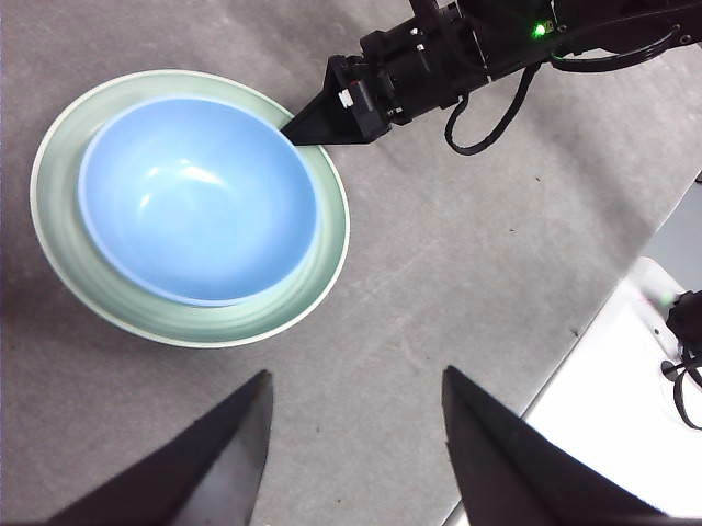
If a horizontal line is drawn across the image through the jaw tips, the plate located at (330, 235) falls above it.
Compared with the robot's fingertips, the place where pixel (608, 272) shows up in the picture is higher.
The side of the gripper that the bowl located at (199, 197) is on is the left.
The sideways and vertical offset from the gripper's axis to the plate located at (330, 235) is 2.2 centimeters left and 3.7 centimeters down.
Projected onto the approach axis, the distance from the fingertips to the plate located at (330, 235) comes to 24.4 centimeters.
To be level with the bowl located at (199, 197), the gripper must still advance 23.7 centimeters.
